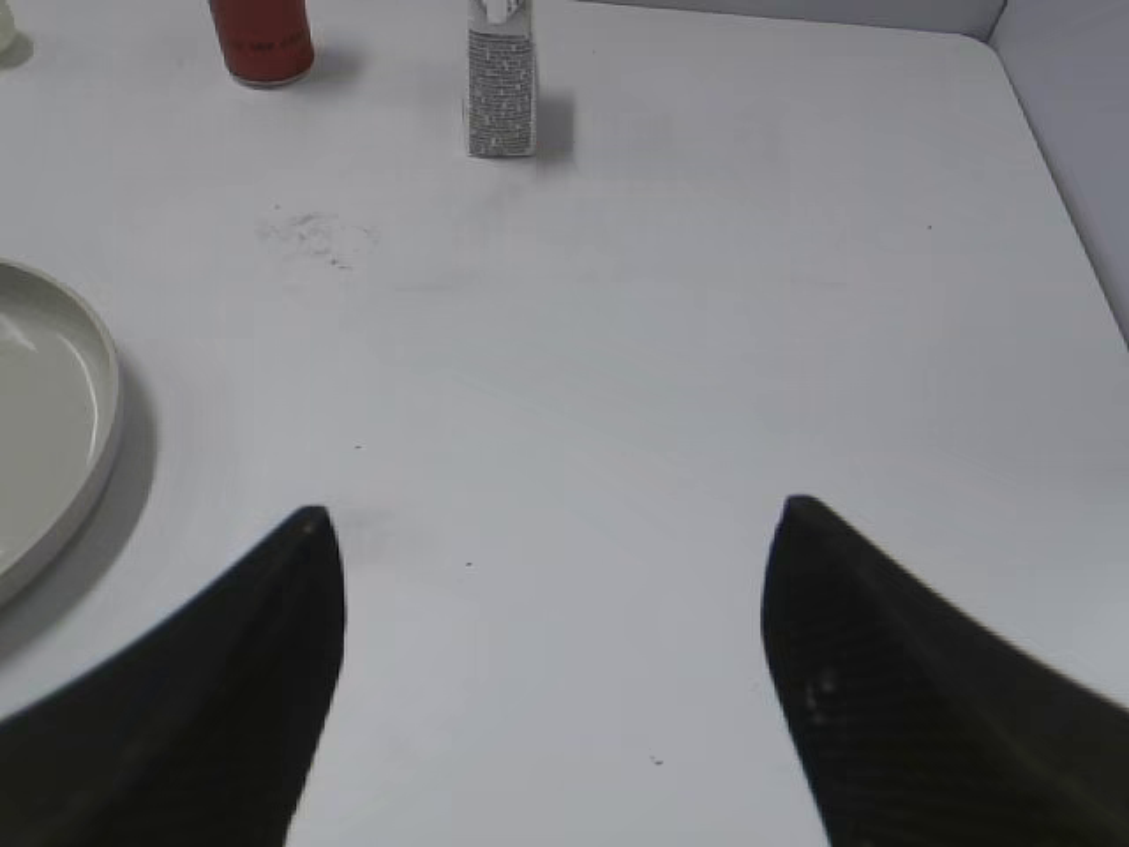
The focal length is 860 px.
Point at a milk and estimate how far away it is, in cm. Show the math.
Position in the image: (503, 82)
Edges: (468, 80), (537, 80)
Size in the image = 537 - 468 = 69 px
True size: about 3.8 cm
Depth = focal length * true size / size in the image = 860 * 3.8 / 69 = 47.4 cm
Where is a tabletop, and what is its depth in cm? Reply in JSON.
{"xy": [706, 353], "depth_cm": 41.5}
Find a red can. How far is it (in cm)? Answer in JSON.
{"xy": [263, 37], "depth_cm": 52.8}
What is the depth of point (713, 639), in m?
0.33
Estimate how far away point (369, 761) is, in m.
0.30
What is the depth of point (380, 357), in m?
0.41
